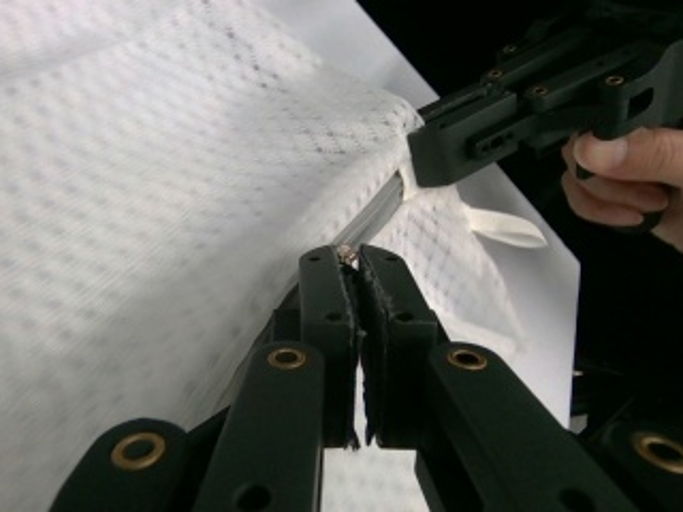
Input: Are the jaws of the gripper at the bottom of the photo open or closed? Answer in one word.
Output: Closed
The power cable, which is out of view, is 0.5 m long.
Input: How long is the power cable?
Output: The power cable is 0.5 m long.
Input: For this image, determine the depth of the spot at 391,77.
Output: 25.6cm
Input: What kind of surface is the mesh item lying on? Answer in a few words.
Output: A plain white surface
Input: How far is the spot at 491,173 from the zip at 372,216?
Output: 14.4cm
Input: Can you tell if the zip at 372,216 is more than 40cm away from the camera? Reply YES or NO.
Output: NO
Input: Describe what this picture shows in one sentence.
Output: Two black grippers, one of them held by a hand, are at the edge of a white mesh fabric item with a grey zip-like strip.
Input: Which sits closer to the camera, the spot at 269,359 or the spot at 287,197, in this frame?
Output: The spot at 269,359
